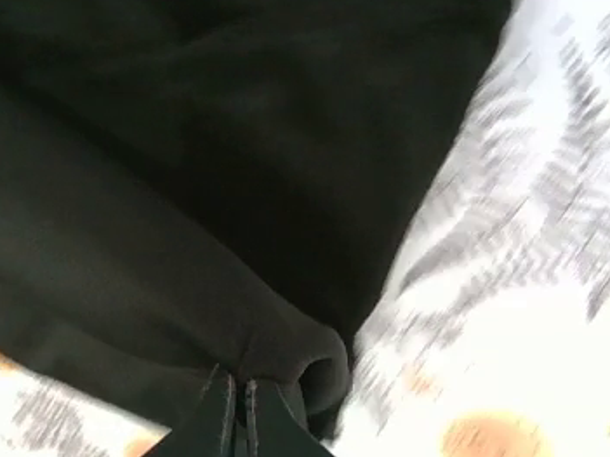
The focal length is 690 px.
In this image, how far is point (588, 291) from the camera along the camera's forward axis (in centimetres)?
24.3

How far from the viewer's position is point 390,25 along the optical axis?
22.0cm

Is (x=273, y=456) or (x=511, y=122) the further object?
(x=511, y=122)

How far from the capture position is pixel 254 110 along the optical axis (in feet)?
0.779

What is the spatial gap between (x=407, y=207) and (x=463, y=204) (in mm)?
19

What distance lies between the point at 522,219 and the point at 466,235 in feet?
0.063

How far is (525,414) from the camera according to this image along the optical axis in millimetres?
272

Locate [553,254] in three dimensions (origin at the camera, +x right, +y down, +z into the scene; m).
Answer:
(0.085, 0.009, 0.241)

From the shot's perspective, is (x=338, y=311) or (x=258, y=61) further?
(x=338, y=311)

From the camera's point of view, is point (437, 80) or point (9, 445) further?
point (9, 445)

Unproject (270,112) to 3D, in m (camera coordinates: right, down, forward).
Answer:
(-0.012, -0.039, 0.236)

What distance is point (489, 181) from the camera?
236 mm

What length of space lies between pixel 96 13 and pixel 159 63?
1.14 inches

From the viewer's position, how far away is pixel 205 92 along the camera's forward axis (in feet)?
0.788

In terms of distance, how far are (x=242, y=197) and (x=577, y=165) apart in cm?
11.1

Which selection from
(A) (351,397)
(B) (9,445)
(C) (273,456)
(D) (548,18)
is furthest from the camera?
(B) (9,445)

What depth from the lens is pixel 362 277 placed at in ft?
0.829

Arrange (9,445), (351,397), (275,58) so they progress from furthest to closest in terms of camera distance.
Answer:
(9,445) → (351,397) → (275,58)

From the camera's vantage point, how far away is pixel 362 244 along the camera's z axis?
0.247 meters

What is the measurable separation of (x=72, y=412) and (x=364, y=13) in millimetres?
251

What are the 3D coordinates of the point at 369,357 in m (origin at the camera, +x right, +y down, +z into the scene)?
(0.026, 0.053, 0.280)

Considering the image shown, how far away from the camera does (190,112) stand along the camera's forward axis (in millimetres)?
242

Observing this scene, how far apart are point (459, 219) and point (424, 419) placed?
93 millimetres
